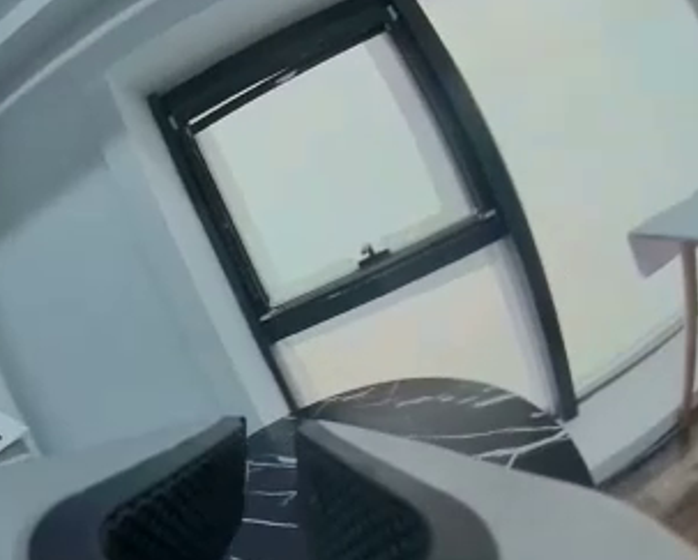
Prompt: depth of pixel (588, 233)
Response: 1.244 meters.

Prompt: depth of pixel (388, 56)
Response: 1.089 meters.

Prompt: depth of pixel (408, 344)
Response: 1.251 meters.

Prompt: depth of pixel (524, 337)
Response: 1.289 meters.

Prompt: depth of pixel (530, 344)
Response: 1.288 meters.

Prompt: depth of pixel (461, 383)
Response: 0.740 meters.

